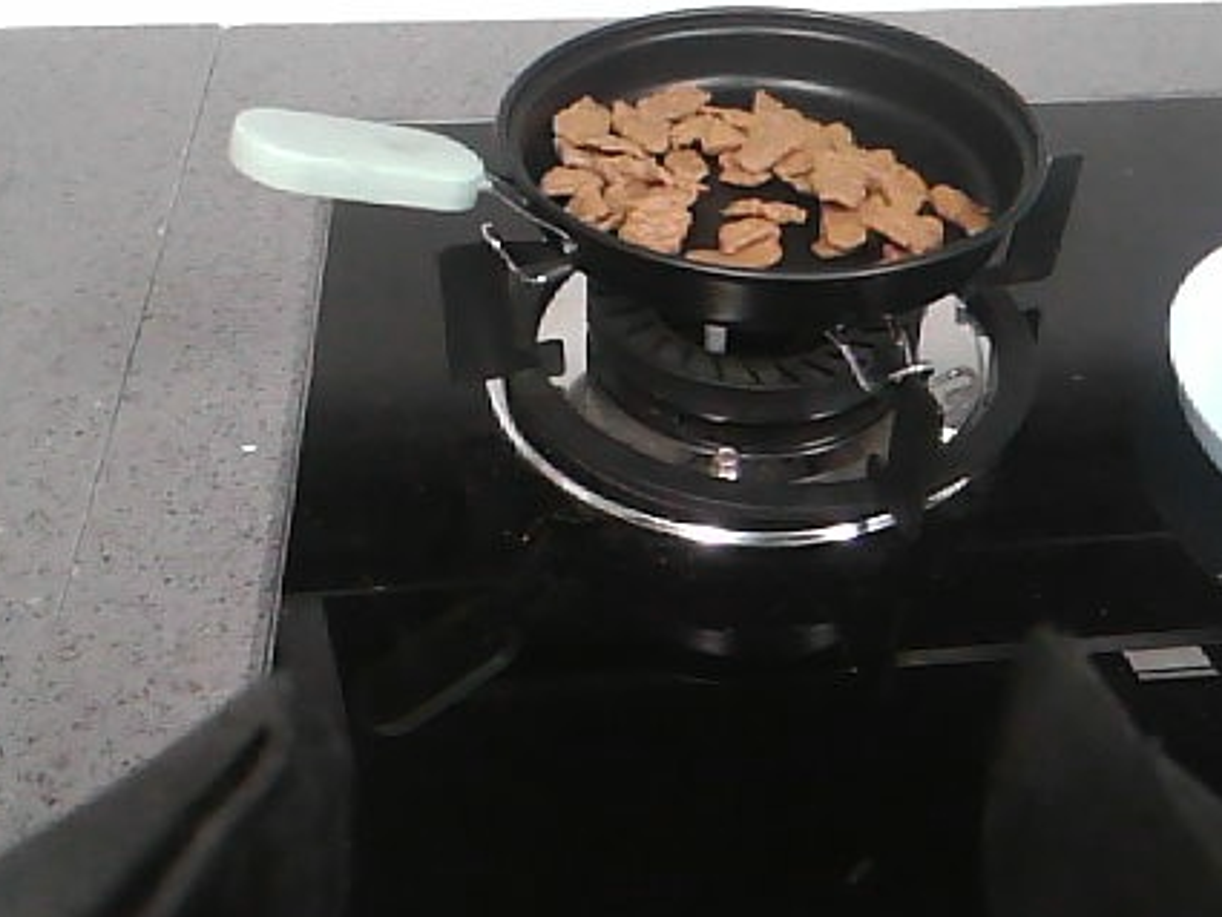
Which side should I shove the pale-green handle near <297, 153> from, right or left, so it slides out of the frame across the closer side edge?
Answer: right
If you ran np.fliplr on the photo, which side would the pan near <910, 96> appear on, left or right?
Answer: left
